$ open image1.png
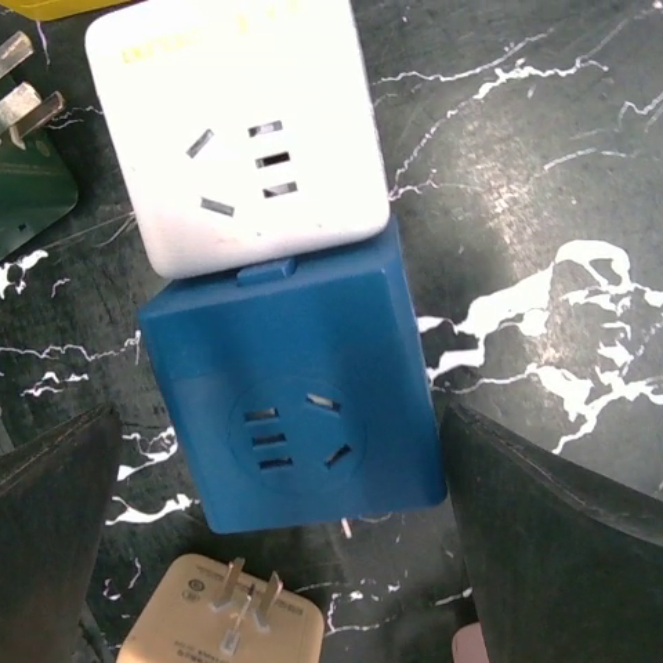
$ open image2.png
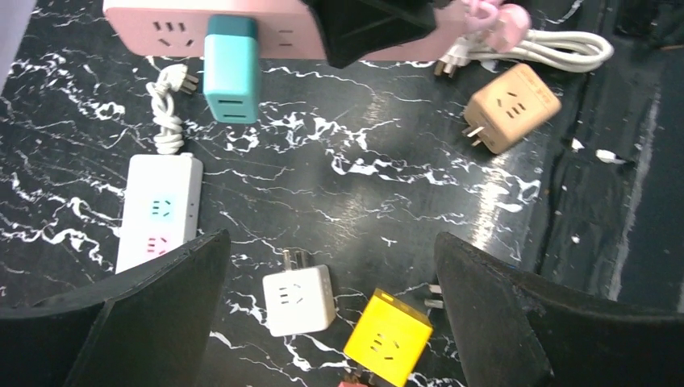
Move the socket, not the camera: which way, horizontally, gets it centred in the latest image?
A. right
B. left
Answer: A
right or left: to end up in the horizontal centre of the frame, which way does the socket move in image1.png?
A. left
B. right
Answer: B
